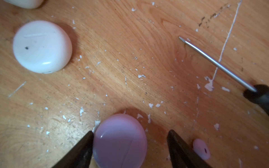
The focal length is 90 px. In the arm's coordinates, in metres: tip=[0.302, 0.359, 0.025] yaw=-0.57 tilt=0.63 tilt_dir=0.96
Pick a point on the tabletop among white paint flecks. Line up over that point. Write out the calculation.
Tabletop among white paint flecks: pixel (209, 86)
Where the gripper would land: (130, 134)
Error right in the image: about 0.096 m
Error up in the image: about 0.047 m
Image right, in the arm's axes = (cos(yaw), sin(yaw)) = (cos(-0.57), sin(-0.57)) = (0.842, -0.540)
Image up, in the arm's axes = (-sin(yaw), cos(yaw)) = (0.540, 0.842)
Move = error right * image right + error up * image up = 0.096 * (0.842, -0.540) + 0.047 * (0.540, 0.842) = (0.106, -0.012) m
New position = tip + move = (0.302, 0.359) + (0.106, -0.012) = (0.408, 0.347) m
Length of the move = sqrt(0.106^2 + (-0.012)^2) = 0.107 m
Already lined up (within 0.02 m)? 0.107 >= 0.02, so no
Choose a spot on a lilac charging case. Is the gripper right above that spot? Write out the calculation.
Lilac charging case: pixel (119, 141)
Where the gripper would land: (130, 134)
Error right in the image: about -0.009 m
Error up in the image: about 0.000 m
Image right, in the arm's axes = (cos(yaw), sin(yaw)) = (cos(-0.57), sin(-0.57)) = (0.842, -0.540)
Image up, in the arm's axes = (-sin(yaw), cos(yaw)) = (0.540, 0.842)
Move = error right * image right + error up * image up = -0.009 * (0.842, -0.540) + 0.000 * (0.540, 0.842) = (-0.008, 0.005) m
New position = tip + move = (0.302, 0.359) + (-0.008, 0.005) = (0.294, 0.364) m
Length of the move = sqrt((-0.008)^2 + 0.005^2) = 0.009 m
Lined up (within 0.02 m)? 0.009 < 0.02, so yes
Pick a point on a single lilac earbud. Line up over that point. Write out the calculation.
Single lilac earbud: pixel (201, 149)
Where the gripper would land: (130, 134)
Error right in the image: about 0.072 m
Error up in the image: about -0.013 m
Image right, in the arm's axes = (cos(yaw), sin(yaw)) = (cos(-0.57), sin(-0.57)) = (0.842, -0.540)
Image up, in the arm's axes = (-sin(yaw), cos(yaw)) = (0.540, 0.842)
Move = error right * image right + error up * image up = 0.072 * (0.842, -0.540) + (-0.013) * (0.540, 0.842) = (0.054, -0.050) m
New position = tip + move = (0.302, 0.359) + (0.054, -0.050) = (0.356, 0.309) m
Length of the move = sqrt(0.054^2 + (-0.050)^2) = 0.074 m
Already lined up (within 0.02 m)? 0.074 >= 0.02, so no
